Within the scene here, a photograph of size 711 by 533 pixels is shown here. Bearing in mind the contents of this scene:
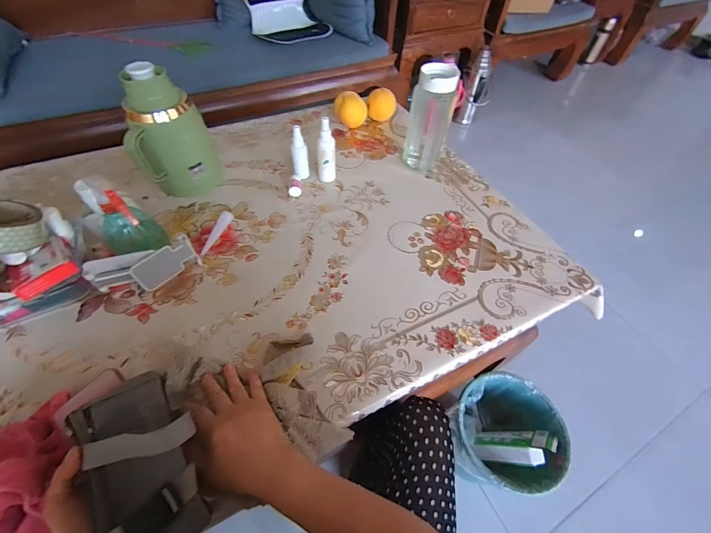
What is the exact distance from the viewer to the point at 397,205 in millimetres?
672

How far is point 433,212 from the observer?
658 mm

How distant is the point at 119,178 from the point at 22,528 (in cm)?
60.3

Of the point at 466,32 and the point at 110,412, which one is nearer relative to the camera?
the point at 110,412

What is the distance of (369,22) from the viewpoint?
4.700 feet

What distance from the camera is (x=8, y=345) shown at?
461 mm

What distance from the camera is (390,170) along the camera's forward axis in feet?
2.432

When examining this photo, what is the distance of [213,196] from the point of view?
675 mm

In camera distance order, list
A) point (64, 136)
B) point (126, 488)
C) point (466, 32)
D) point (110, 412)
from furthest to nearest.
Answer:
point (466, 32), point (64, 136), point (110, 412), point (126, 488)

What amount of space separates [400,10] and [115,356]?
5.668ft

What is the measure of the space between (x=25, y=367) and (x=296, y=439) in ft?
1.334

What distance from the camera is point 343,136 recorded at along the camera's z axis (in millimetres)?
835

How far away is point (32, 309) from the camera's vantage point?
1.548 feet

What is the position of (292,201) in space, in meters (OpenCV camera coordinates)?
(-0.135, -0.139, 0.665)

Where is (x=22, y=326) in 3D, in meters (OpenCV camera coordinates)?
(-0.515, 0.093, 0.479)

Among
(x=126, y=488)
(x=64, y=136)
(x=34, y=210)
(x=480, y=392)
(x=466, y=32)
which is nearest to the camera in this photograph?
(x=126, y=488)

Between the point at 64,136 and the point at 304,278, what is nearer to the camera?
the point at 304,278

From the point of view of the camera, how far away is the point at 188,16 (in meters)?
1.668

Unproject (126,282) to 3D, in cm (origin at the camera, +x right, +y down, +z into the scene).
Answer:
(-39.2, 2.7, 53.0)

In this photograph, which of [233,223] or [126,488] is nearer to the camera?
[126,488]

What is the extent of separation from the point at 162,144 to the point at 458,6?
167.8cm

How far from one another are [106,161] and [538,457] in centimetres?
113.4

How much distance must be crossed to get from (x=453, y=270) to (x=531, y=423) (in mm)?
506
